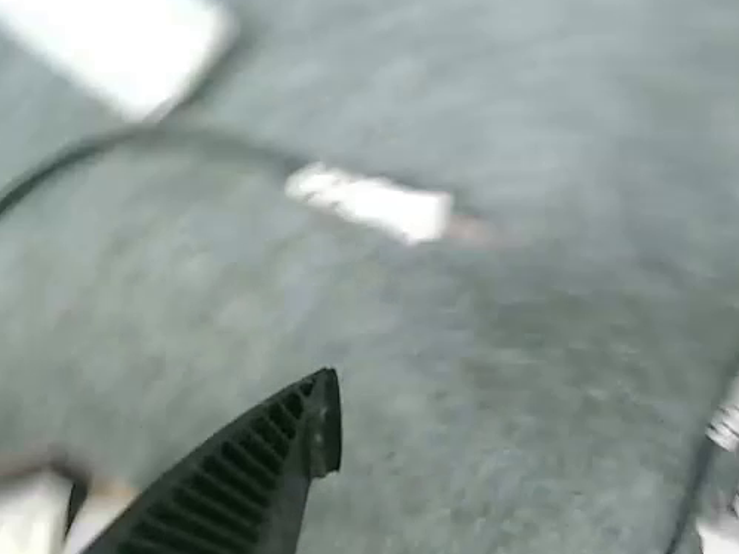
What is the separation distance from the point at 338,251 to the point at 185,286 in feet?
0.151

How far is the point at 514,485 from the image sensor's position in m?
0.228

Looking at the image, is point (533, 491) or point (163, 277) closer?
point (163, 277)

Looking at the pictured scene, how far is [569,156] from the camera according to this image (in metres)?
0.206

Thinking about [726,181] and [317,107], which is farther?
[726,181]

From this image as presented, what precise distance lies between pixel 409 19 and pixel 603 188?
7.9 cm

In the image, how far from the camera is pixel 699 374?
0.228 metres

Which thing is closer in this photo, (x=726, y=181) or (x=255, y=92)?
(x=255, y=92)

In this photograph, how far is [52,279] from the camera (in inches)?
7.64

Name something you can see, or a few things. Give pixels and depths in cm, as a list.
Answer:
- plug [368,206]: 19.8 cm

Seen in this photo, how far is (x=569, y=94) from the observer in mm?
202

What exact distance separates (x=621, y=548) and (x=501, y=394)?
0.261ft

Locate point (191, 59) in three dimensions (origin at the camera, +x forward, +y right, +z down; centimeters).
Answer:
(16.7, -4.4, -5.3)

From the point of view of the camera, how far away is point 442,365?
8.46 inches

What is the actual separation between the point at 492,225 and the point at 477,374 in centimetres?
4.9

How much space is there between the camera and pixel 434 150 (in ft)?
0.657

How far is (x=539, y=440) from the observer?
22.6cm

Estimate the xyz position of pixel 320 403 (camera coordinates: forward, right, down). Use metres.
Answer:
(0.119, -0.009, 0.023)
